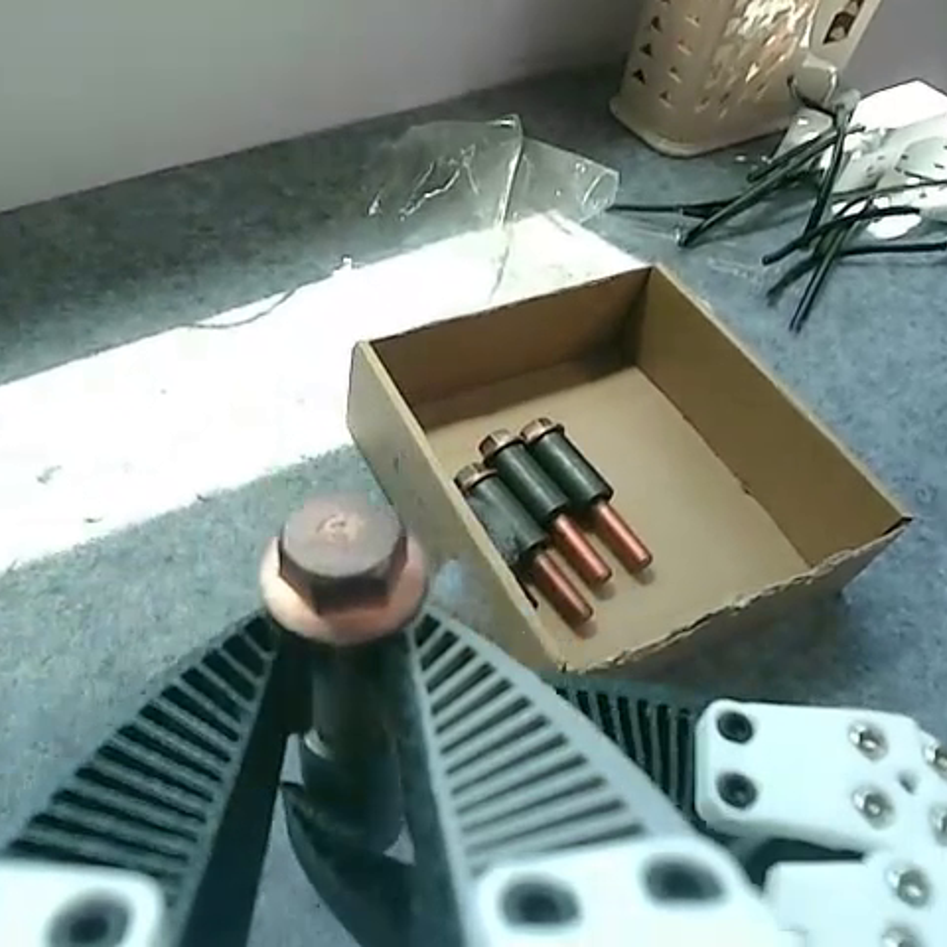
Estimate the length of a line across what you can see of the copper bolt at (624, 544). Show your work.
Real size ≈ 3.1 cm
Opposite edges: (593, 505), (644, 568)
Size in the image = √((644 − 593)² + (568 − 505)²) = 81 px
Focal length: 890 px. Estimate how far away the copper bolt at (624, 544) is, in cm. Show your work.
Distance = focal length × real size / size in the image = 890 × 3.1 / 81 = 34.1 cm
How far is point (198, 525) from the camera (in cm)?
34.8
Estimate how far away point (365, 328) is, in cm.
42.7
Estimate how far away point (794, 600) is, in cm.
32.2
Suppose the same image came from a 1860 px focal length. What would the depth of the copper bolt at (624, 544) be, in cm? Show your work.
Distance = focal length × real size / size in the image = 1860 × 3.1 / 81 = 71.2 cm
